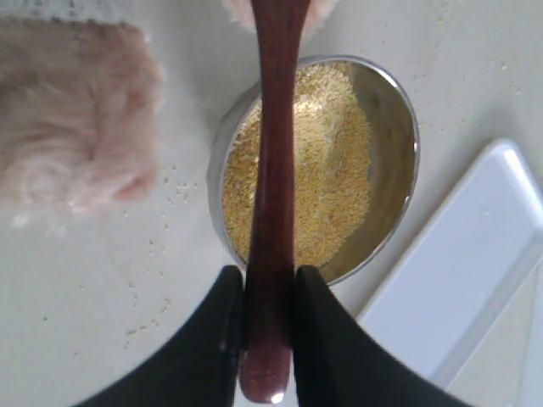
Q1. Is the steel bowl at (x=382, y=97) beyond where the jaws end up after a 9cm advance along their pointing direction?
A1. yes

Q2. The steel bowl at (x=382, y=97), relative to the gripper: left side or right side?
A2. right

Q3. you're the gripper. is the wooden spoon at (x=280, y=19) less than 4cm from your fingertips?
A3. no

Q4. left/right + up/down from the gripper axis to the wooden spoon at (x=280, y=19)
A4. 0.3cm right, 7.4cm up

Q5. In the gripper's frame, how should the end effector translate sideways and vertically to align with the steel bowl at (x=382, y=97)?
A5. 6.9cm right, 3.4cm up

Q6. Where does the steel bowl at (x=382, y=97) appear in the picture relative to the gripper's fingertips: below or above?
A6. above

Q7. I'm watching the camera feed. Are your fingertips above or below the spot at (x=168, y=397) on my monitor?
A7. above

